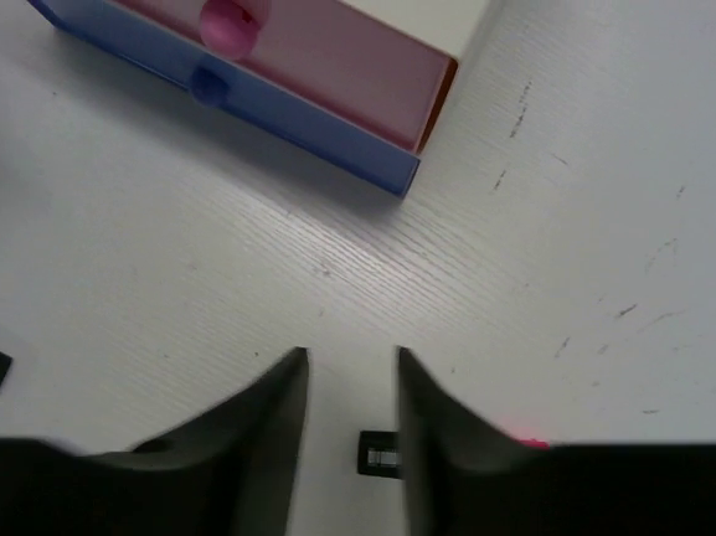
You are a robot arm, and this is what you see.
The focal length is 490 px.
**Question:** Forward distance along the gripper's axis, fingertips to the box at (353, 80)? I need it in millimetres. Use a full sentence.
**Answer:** Looking down the gripper's axis, the fingertips are behind the box at (353, 80) by 81 mm.

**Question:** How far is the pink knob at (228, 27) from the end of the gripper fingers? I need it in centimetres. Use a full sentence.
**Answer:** The gap from the gripper tips to the pink knob at (228, 27) is around 11.3 cm.

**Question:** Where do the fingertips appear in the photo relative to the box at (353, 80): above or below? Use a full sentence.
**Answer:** In the photo, the fingertips are below the box at (353, 80).

